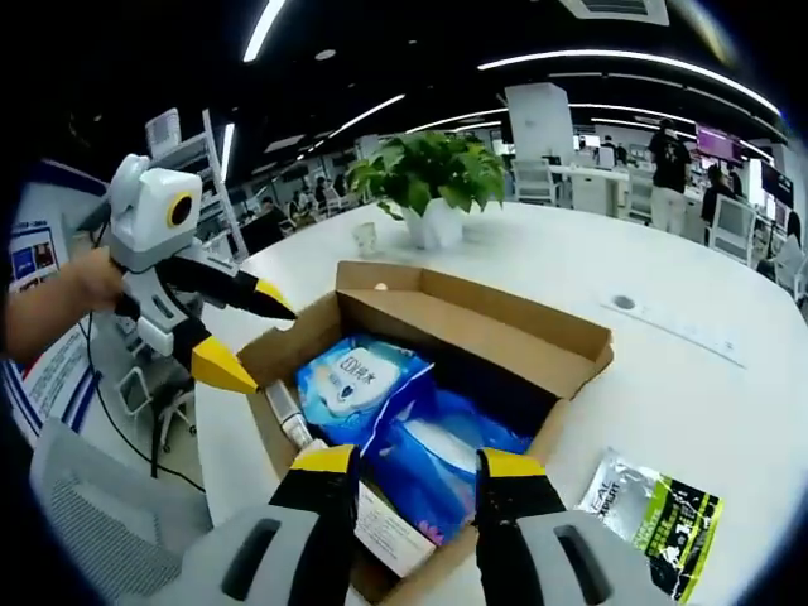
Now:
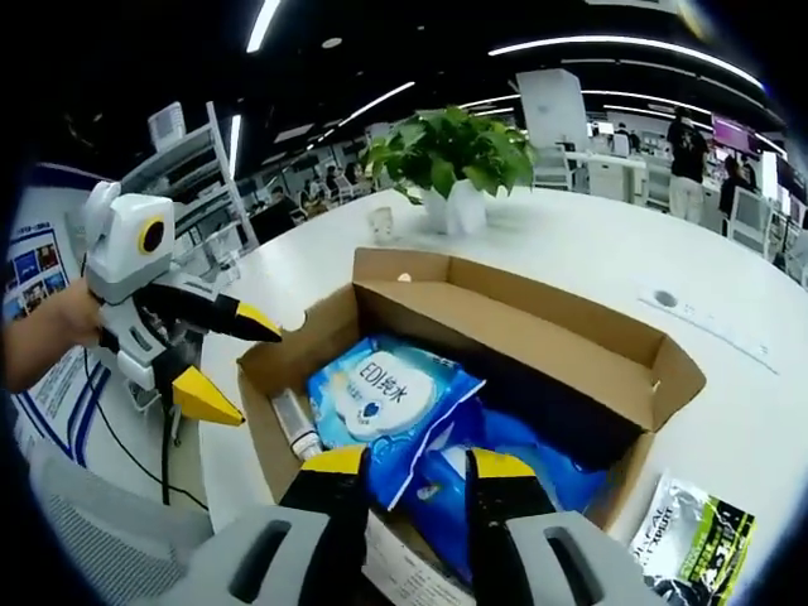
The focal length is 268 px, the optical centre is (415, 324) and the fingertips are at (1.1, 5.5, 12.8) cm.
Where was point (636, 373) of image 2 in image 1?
[575, 361]
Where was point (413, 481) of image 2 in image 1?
[375, 441]
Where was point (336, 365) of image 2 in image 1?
[320, 360]
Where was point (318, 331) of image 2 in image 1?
[306, 332]
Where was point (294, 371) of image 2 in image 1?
[284, 366]
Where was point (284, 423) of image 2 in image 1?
[275, 407]
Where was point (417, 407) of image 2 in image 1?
[383, 387]
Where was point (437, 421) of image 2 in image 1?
[395, 394]
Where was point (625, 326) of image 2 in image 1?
[570, 324]
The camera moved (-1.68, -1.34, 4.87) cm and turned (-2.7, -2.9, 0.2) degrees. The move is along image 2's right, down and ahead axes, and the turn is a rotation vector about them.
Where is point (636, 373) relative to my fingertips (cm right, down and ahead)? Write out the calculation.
Match in image 1: (575, 361)
Lens distortion: too large to triangulate
Depth by eye ≈ 16.7 cm
Right of the camera ≈ 18.7 cm
Down from the camera ≈ 4.1 cm
From the fingertips = (right, down, depth) − fingertips = (18.7, 4.1, 16.7) − (1.1, 5.5, 12.8) = (17.6, -1.4, 3.9) cm
If I closed now, would that point be between the fingertips? no
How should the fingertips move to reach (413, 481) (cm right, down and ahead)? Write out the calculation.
Match in image 1: (375, 441)
Lens distortion: too large to triangulate
Depth by eye ≈ 13.5 cm
Right of the camera ≈ -0.1 cm
Down from the camera ≈ 9.0 cm
From the fingertips = (right, down, depth) − fingertips = (-0.1, 9.0, 13.5) − (1.1, 5.5, 12.8) = (-1.2, 3.5, 0.7) cm
If I closed now, would that point be between the fingertips? no
